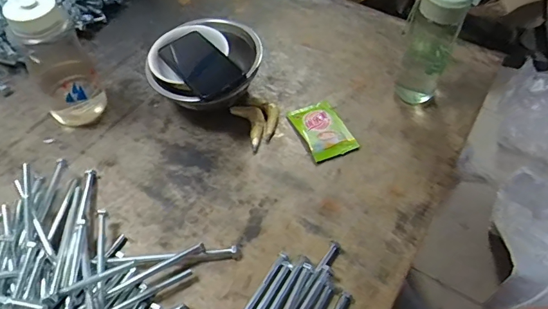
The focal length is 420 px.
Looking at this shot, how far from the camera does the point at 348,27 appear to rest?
0.859 metres

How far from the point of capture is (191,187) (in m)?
0.628

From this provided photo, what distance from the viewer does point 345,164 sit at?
2.117 ft

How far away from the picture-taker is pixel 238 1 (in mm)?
929

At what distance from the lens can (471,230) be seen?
137.6 centimetres

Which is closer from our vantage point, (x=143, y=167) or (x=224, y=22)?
(x=143, y=167)

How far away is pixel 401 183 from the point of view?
24.88 inches

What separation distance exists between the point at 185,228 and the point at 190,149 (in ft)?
0.465

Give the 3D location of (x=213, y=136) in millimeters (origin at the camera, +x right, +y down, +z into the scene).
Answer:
(-98, -29, 686)

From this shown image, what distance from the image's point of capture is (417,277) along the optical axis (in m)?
1.276

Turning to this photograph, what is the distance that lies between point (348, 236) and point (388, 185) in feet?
0.347

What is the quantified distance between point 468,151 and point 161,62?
1.235 m

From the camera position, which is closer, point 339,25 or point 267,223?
point 267,223

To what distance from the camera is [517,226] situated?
1.246 m

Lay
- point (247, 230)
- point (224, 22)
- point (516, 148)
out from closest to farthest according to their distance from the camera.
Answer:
point (247, 230) < point (224, 22) < point (516, 148)

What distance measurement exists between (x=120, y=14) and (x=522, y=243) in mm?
1187

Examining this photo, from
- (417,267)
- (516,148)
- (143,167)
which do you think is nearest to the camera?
(143,167)

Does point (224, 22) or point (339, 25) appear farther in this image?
point (339, 25)

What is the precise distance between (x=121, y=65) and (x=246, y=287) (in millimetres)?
471

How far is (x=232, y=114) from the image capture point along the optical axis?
0.706 meters

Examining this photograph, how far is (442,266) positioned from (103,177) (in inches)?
42.14

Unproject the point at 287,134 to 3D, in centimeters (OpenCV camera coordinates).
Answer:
(2.1, -3.2, 68.2)

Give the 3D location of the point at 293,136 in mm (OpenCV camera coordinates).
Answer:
(31, -28, 679)
